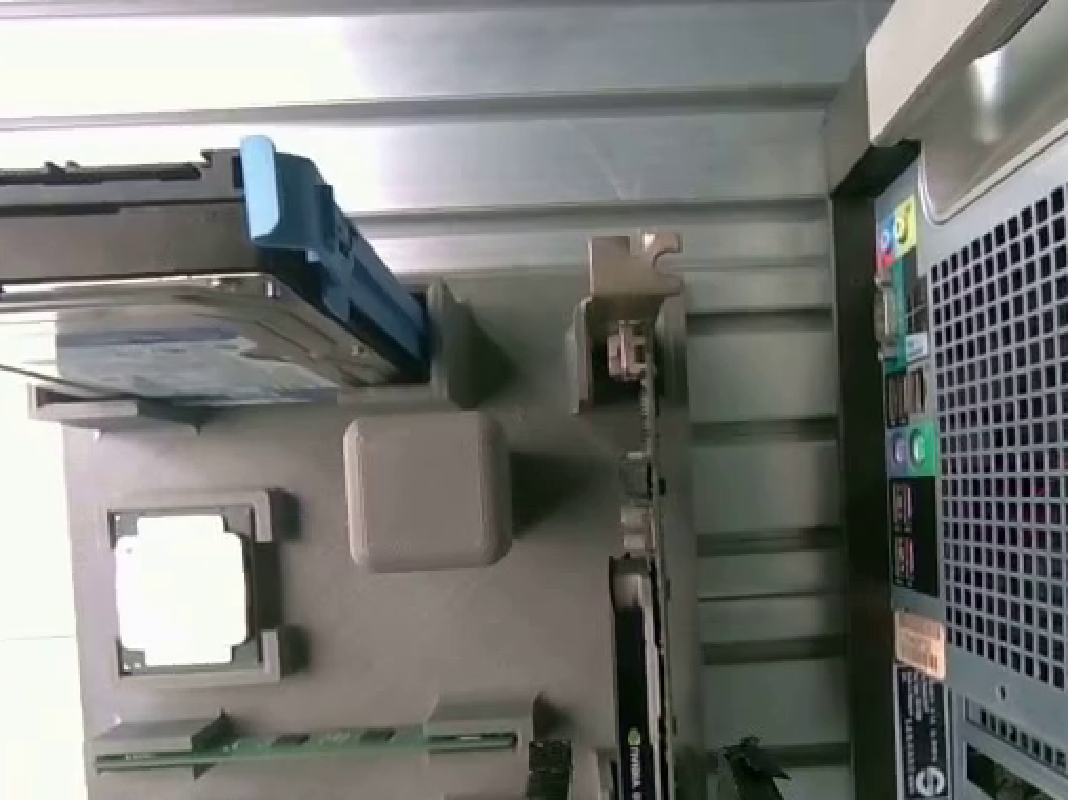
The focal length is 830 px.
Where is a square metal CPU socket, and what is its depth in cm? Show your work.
Position in the image: (199, 626)
Endpoints: (189, 494), (204, 687)
Size in pixels = √((204 − 189)² + (687 − 494)²) = 194 px
Actual size ≈ 6.5 cm
Distance = focal length × actual size / size in pixels = 830 × 6.5 / 194 = 27.8 cm
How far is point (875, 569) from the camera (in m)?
0.285
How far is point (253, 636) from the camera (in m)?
0.276
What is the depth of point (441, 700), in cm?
29.3
